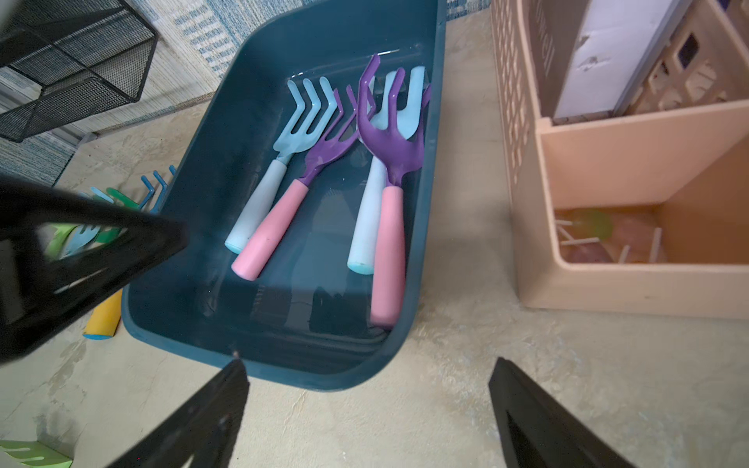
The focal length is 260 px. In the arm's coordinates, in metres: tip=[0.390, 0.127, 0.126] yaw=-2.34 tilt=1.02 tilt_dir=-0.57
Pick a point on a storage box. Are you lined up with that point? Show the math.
Storage box: at (672, 160)
Going straight down, the gripper lands at: (419, 389)
Offset right in the image ≈ 0.146 m
Offset up in the image ≈ 0.092 m
Image right, in the arm's axes = (cos(yaw), sin(yaw)) = (cos(-2.34), sin(-2.34)) = (-0.696, -0.718)
Image up, in the arm's axes = (-sin(yaw), cos(yaw)) = (0.718, -0.696)
Move = offset right * image right + offset up * image up = 0.146 * (-0.696, -0.718) + 0.092 * (0.718, -0.696) = (-0.036, -0.169) m
Target = tip + move = (0.390, 0.127) + (-0.036, -0.169) = (0.354, -0.042) m
Length of the move = sqrt((-0.036)^2 + (-0.169)^2) = 0.173 m
Lined up (within 0.02 m)? 0.173 >= 0.02, so no
